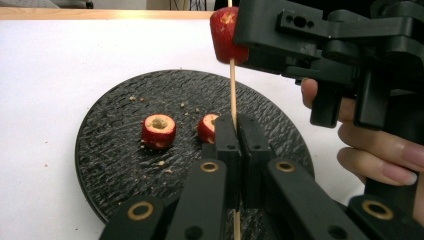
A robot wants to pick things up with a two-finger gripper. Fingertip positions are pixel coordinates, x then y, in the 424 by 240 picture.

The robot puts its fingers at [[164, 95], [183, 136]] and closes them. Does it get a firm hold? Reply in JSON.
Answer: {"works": false, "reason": "slips"}

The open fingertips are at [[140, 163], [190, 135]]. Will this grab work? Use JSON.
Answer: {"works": false, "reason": "slips"}

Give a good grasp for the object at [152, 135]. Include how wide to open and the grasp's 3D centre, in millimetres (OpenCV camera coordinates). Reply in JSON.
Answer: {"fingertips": [[129, 125], [184, 143]], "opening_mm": 50, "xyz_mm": [-48, 13, 192]}

